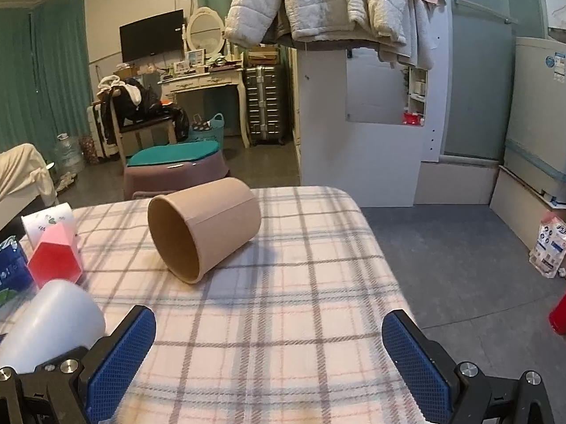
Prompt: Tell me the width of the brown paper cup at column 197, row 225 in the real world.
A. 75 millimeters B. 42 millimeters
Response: A.

